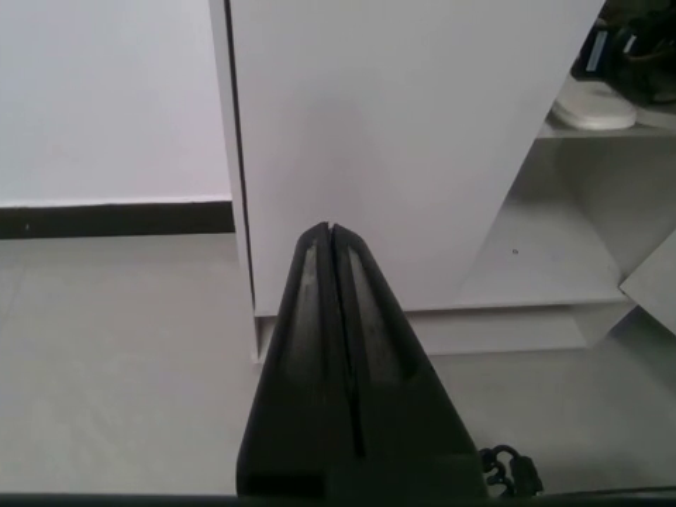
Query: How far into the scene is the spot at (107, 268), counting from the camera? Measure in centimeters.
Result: 69.6 centimeters.
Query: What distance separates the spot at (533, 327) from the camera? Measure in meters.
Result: 0.717 meters.
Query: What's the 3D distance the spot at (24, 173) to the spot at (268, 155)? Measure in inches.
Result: 19.3 inches.
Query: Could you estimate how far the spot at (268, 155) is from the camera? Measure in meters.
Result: 0.365 meters.
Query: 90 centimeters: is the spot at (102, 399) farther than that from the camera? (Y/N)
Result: N.
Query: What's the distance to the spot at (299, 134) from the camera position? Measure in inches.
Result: 14.0 inches.
